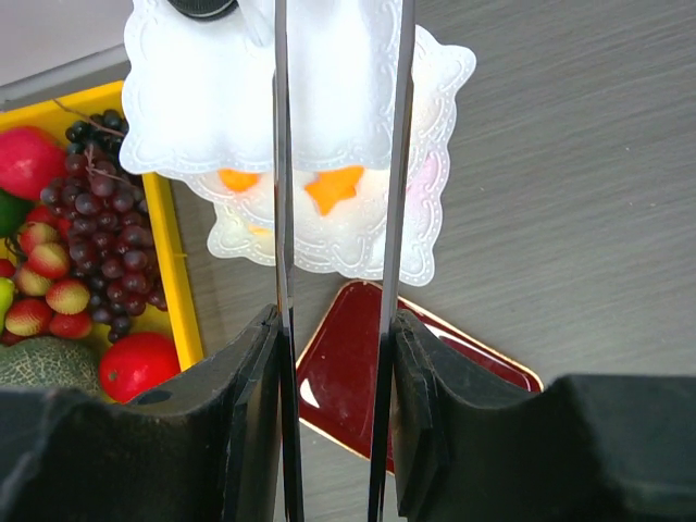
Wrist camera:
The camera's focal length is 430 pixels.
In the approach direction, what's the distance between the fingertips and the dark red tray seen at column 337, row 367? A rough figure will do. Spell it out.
thirteen centimetres

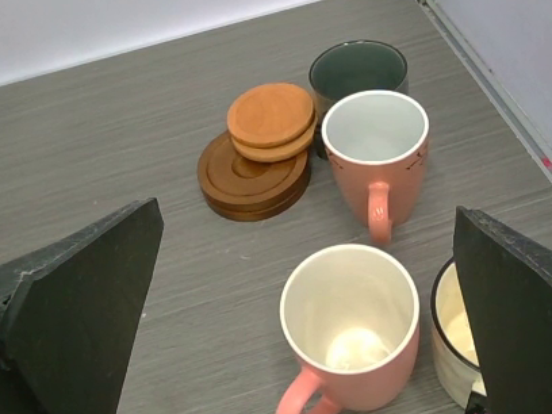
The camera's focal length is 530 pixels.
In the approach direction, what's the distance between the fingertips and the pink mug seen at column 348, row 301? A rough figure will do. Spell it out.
seven centimetres

